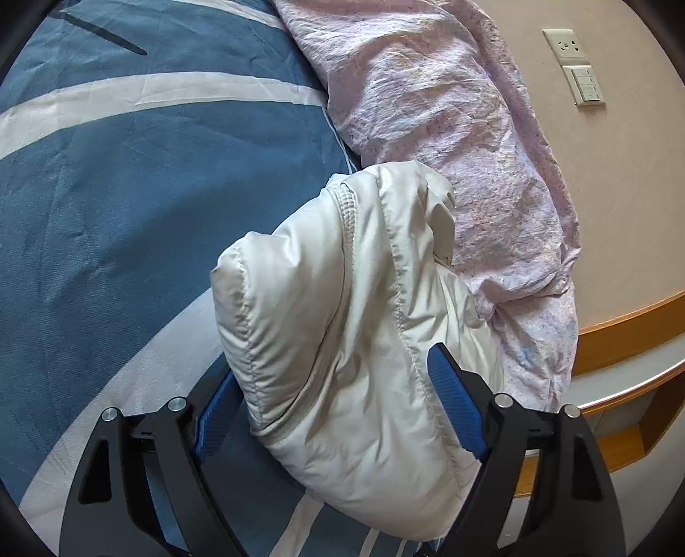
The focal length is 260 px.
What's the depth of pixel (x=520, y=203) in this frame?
29.4 centimeters
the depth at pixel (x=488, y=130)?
26.2 centimeters
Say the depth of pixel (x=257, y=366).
8.0 centimeters
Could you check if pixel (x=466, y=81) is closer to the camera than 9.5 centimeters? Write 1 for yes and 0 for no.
0
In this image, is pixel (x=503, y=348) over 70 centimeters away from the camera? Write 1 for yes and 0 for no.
0
